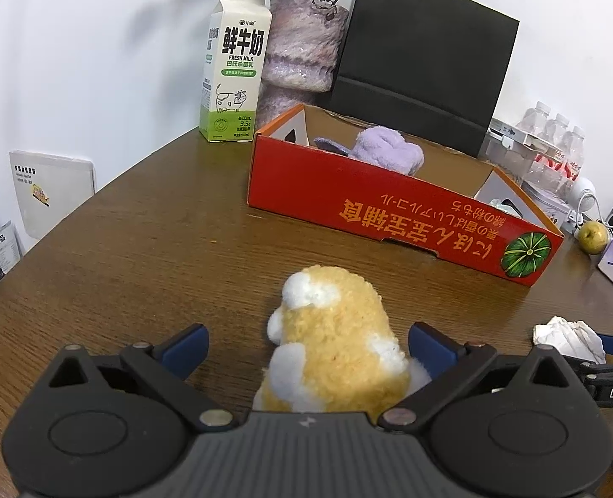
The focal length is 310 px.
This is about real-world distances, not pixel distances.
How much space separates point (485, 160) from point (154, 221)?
0.497m

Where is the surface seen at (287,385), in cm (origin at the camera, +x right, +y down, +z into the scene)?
(-0.7, 4.8, 10.3)

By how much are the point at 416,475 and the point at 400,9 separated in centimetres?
50.8

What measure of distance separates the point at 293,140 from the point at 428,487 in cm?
38.7

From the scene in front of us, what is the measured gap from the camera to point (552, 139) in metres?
0.475

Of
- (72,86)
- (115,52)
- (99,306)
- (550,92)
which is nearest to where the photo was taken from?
(99,306)

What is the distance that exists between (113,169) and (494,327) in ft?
2.640

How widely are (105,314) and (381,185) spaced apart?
0.228 meters

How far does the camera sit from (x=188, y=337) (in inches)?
4.57

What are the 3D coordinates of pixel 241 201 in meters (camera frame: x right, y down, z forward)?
(-0.063, -0.046, 0.298)

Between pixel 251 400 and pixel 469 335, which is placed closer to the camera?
pixel 251 400

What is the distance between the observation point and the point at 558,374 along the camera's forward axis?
6.6 centimetres

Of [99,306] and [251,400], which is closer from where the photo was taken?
[251,400]

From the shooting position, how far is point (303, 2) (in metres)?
0.338

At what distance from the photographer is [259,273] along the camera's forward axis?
0.221 m

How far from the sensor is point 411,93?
41.3 cm

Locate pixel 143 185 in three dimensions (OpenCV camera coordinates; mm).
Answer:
(-169, -66, 291)

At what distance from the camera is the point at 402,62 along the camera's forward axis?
39.1 cm

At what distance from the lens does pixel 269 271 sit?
0.736 ft

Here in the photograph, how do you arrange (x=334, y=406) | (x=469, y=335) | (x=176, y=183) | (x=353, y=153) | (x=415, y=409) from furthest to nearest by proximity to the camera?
(x=176, y=183) → (x=353, y=153) → (x=469, y=335) → (x=334, y=406) → (x=415, y=409)

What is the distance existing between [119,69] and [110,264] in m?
0.579

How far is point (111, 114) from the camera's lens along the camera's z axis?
0.571 m
